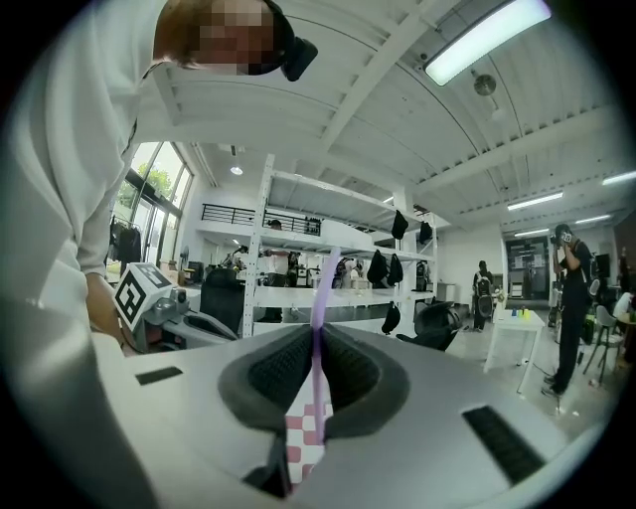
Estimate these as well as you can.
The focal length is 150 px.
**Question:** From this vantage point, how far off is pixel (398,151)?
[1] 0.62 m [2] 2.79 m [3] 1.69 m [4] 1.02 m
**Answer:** 3

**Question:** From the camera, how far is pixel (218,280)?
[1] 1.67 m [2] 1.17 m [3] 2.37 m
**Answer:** 2

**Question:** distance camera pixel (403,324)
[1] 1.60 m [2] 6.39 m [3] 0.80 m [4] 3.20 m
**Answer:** 1

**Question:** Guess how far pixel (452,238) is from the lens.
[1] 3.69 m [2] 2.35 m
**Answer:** 1

